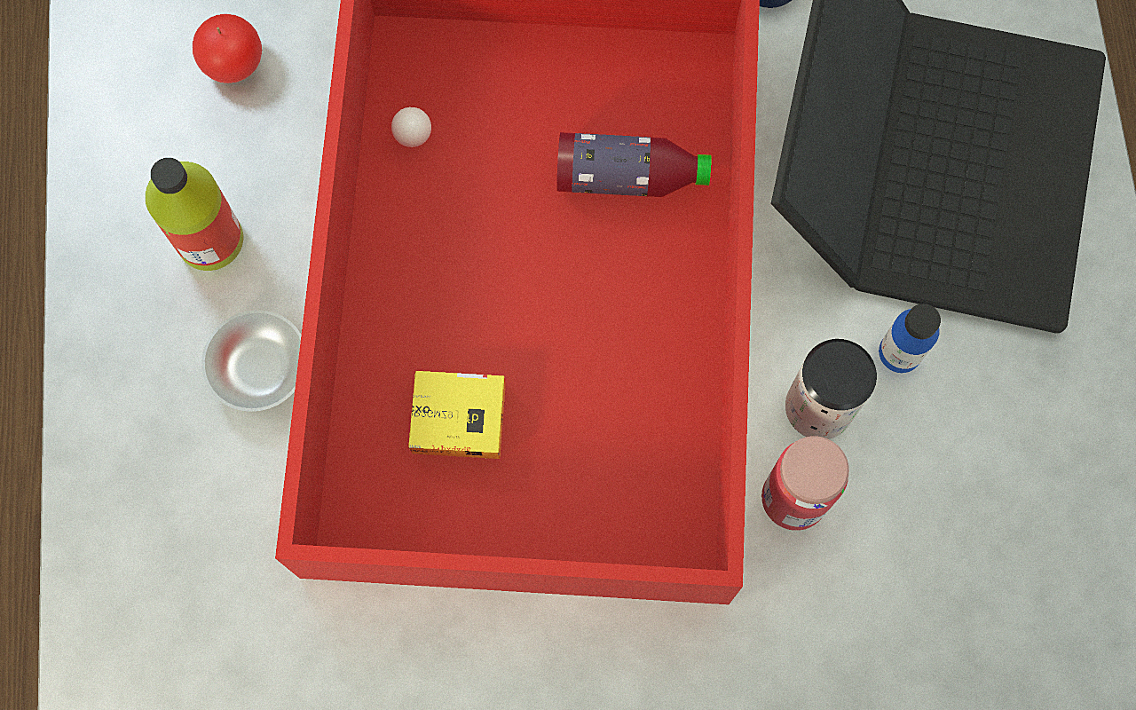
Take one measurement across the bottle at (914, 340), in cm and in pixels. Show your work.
Actual span ≈ 4.0 cm
Edges: (893, 324), (928, 351)
Apparent span = √((928 - 893)² + (351 - 324)²) = 44 px
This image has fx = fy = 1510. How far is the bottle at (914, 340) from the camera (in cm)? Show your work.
Distance from the camera = focal length · actual span / apparent span = 1510 · 4.0 / 44 = 137.3 cm
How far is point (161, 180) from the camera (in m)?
1.34
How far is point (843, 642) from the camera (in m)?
1.39
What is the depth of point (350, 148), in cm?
146.8
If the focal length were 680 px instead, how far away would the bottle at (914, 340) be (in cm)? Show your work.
Distance from the camera = focal length · actual span / apparent span = 680 · 4.0 / 44 = 61.8 cm
